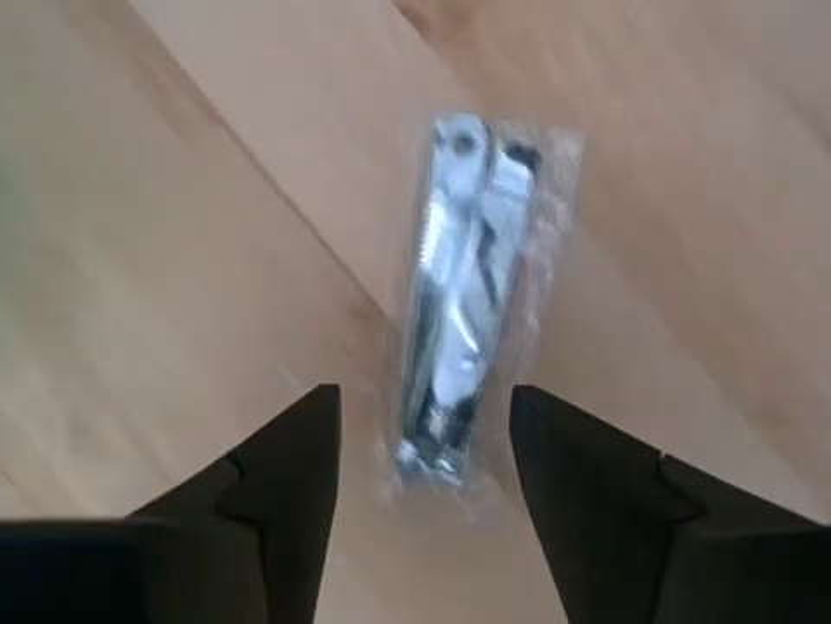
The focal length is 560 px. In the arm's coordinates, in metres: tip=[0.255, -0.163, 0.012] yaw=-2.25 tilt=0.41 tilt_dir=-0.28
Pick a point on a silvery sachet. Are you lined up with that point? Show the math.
Silvery sachet: pixel (470, 276)
Going straight down, the gripper lands at: (435, 407)
Gap right in the image ≈ 0.008 m
Gap up in the image ≈ 0.028 m
Image right, in the arm's axes = (cos(yaw), sin(yaw)) = (cos(-2.25), sin(-2.25)) = (-0.628, -0.778)
Image up, in the arm's axes = (-sin(yaw), cos(yaw)) = (0.778, -0.628)
Move = gap right × image right + gap up × image up = 0.008 × (-0.628, -0.778) + 0.028 × (0.778, -0.628) = (0.017, -0.024) m
Goal = tip + move = (0.255, -0.163) + (0.017, -0.024) = (0.272, -0.187) m
Distance to move = √(0.017² + (-0.024)²) = 0.029 m
Lined up (within 0.02 m)? 0.029 ≥ 0.02, so no
